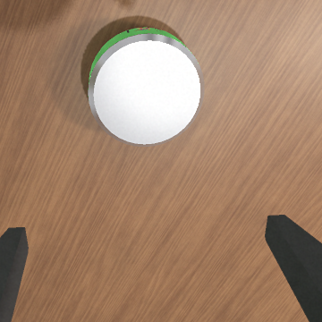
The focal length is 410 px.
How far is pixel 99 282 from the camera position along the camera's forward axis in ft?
1.361

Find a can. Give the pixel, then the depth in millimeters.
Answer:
(145, 87), 293 millimeters

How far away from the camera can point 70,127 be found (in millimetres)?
336

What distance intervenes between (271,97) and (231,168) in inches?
2.75

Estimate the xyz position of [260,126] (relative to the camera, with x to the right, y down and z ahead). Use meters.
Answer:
(0.084, -0.029, 0.359)

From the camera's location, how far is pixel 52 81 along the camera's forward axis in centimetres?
31.7

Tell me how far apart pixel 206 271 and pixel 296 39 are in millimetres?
235

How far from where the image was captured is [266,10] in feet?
1.035

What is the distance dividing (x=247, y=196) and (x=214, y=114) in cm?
9.0

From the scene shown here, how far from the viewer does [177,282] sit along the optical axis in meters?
0.428

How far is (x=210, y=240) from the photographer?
408 millimetres

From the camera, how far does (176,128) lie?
1.020 ft

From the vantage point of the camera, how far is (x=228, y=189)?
1.258 feet

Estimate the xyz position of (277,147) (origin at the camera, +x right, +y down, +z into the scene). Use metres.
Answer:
(0.101, -0.012, 0.370)

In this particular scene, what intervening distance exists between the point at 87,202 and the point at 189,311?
0.579ft
